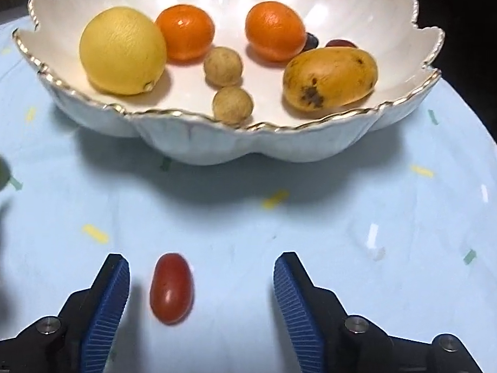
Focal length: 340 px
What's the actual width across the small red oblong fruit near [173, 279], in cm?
approximately 1.8 centimeters
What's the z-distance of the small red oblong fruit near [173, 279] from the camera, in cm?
approximately 13.2 centimeters
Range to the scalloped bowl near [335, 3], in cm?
approximately 25.5 centimeters
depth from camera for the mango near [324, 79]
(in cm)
approximately 17.3 centimeters
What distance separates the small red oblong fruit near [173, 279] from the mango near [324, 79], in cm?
approximately 13.1 centimeters
